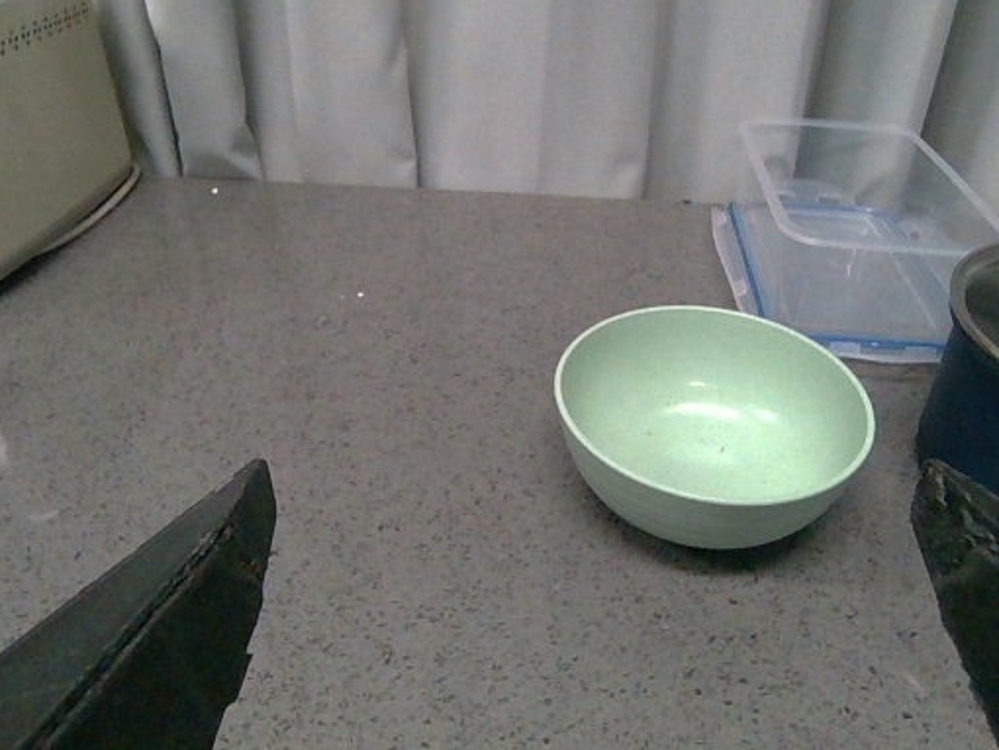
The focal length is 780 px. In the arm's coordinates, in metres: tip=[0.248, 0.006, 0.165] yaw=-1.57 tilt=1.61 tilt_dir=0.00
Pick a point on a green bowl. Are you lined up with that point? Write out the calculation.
Green bowl: at (713, 423)
Spot straight below the gripper: below the image
Gap right in the image ~ 0.089 m
Gap up in the image ~ 0.242 m
Image right, in the arm's axes = (cos(yaw), sin(yaw)) = (cos(-1.57), sin(-1.57)) = (0.001, -1.000)
Image up, in the arm's axes = (-sin(yaw), cos(yaw)) = (1.000, 0.001)
Move = gap right * image right + gap up * image up = 0.089 * (0.001, -1.000) + 0.242 * (1.000, 0.001) = (0.242, -0.089) m
Target = tip + move = (0.248, 0.006) + (0.242, -0.089) = (0.490, -0.083) m
Length of the move = sqrt(0.242**2 + (-0.089)**2) = 0.258 m
Lined up (within 0.02 m)? 0.258 >= 0.02, so no
